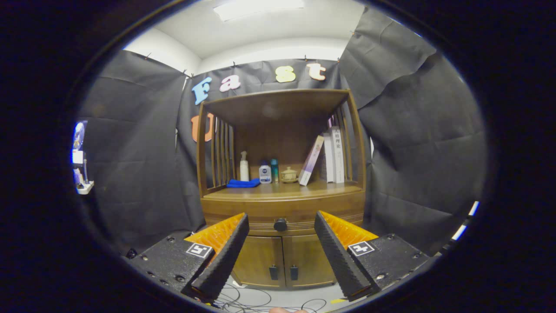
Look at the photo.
farther of the drawer at pixel (260, 217) and the counter at pixel (321, 188): the counter
distance from camera to the spot at (315, 236): 15 inches
distance camera to the pump bottle at pixel (244, 167): 28 inches
measured depth of the wooden cabinet at pixel (282, 208): 15 inches
the wooden cabinet at pixel (282, 208) / the pump bottle at pixel (244, 167) distance: 16 inches
more distant of the spot at (178, 101) / the spot at (305, 262): the spot at (178, 101)
